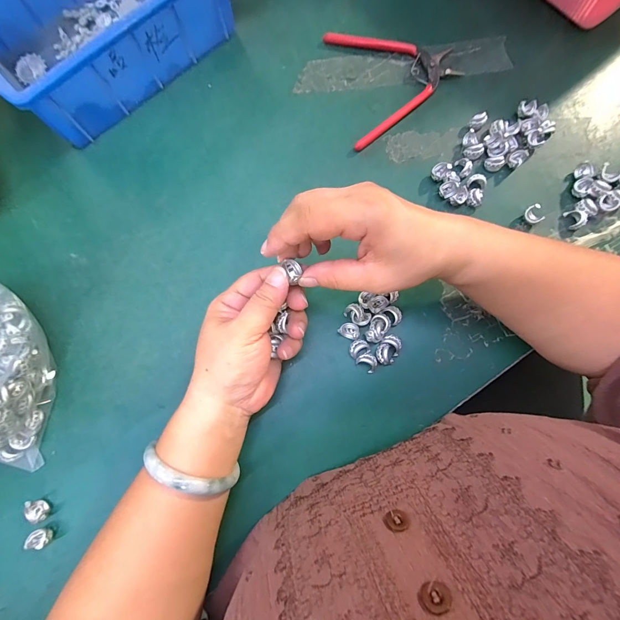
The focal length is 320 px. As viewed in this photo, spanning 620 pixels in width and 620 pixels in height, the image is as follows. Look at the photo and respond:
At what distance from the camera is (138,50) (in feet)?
1.001

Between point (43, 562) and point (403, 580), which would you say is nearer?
point (403, 580)

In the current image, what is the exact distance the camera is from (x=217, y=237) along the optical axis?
0.313 metres

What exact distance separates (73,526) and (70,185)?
0.320 meters

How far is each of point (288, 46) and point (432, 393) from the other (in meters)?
0.394

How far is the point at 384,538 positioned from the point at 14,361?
0.936 ft

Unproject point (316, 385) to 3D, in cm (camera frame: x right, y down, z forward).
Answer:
(0.6, 6.7, 28.1)

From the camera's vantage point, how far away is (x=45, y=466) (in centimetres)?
27.1

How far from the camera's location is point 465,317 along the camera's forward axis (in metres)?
0.289

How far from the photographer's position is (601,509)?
150 mm

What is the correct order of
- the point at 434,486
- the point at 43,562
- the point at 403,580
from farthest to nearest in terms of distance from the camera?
the point at 43,562, the point at 434,486, the point at 403,580

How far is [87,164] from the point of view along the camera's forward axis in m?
0.335

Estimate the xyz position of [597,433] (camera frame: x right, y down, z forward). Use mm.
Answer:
(188, 81, 209)

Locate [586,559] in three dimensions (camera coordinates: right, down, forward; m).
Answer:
(0.120, 0.109, 0.139)

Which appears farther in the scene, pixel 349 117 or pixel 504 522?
pixel 349 117

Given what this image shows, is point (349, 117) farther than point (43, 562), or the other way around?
point (349, 117)

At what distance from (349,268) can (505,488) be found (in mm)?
152

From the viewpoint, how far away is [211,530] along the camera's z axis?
0.228 m

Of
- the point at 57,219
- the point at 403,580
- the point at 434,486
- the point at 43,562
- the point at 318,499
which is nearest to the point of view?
the point at 403,580

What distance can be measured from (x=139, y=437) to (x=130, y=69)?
350 millimetres

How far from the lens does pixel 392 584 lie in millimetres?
153

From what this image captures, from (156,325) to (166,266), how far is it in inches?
2.26

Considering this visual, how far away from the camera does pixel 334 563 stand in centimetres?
16.7
